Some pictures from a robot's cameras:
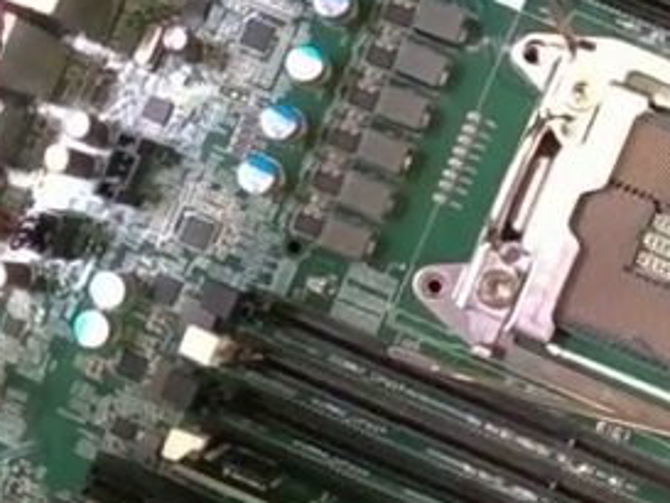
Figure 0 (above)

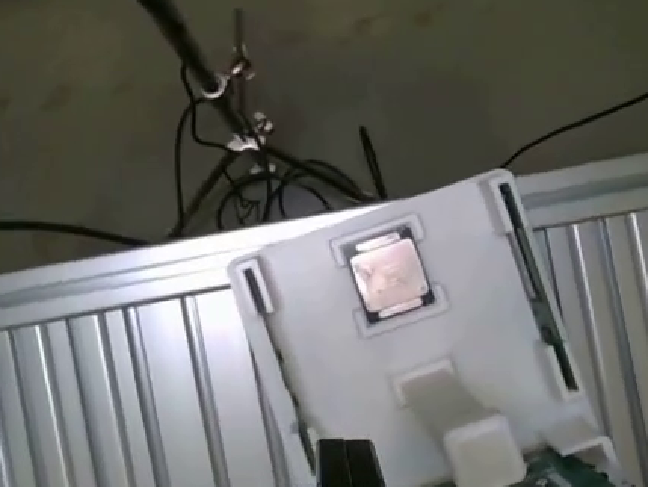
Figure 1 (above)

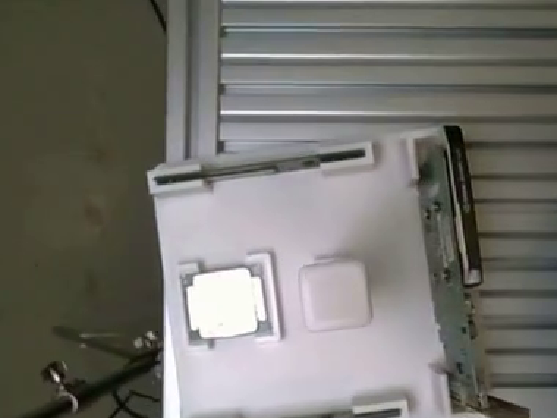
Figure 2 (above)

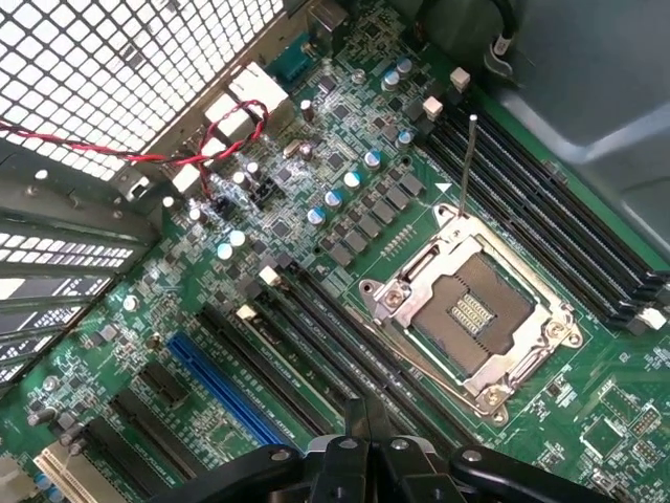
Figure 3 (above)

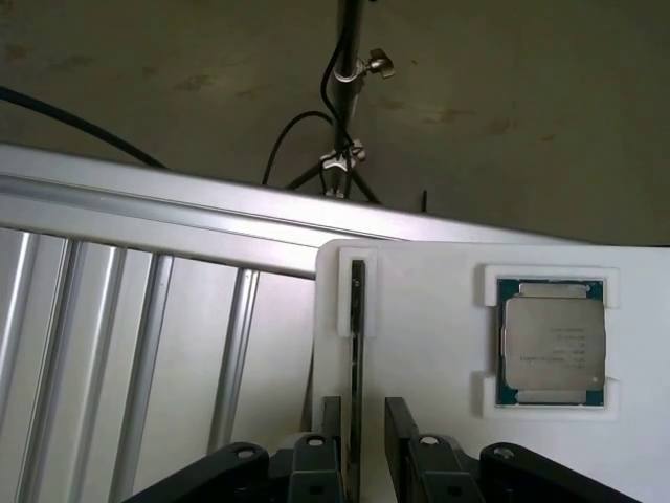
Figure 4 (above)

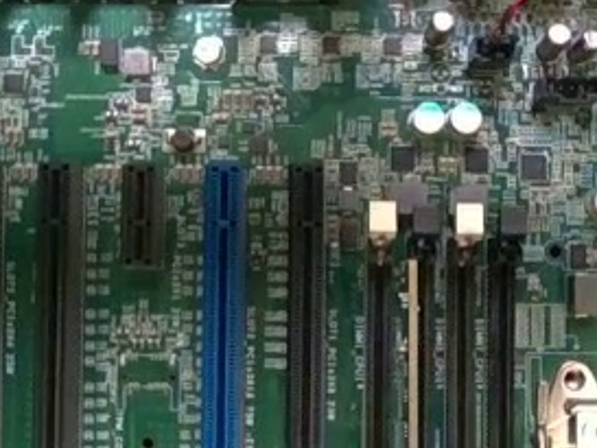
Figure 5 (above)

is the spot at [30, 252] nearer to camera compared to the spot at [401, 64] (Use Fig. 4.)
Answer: Yes.
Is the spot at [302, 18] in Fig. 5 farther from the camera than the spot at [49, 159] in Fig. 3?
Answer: Yes.
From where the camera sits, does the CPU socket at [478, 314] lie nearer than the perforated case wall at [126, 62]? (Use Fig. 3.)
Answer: No.
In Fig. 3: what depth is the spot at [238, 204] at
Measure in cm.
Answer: 21.9
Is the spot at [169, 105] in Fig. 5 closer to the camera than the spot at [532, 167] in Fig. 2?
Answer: Yes.
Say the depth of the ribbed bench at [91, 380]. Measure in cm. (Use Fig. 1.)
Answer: 39.1
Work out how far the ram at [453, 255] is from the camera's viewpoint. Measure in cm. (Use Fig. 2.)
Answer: 30.6
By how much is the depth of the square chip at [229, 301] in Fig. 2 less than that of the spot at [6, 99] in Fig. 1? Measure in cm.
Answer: 86.6
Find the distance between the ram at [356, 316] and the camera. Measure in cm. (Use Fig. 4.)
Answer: 16.3
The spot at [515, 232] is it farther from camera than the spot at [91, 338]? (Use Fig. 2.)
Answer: No.
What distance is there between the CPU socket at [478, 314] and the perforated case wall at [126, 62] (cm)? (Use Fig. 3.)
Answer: 19.0
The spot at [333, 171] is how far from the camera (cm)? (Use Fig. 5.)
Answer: 22.1
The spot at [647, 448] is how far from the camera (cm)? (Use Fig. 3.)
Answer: 20.8
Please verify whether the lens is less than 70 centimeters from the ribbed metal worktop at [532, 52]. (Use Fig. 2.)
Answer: Yes.
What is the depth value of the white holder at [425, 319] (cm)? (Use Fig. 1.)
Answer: 38.9
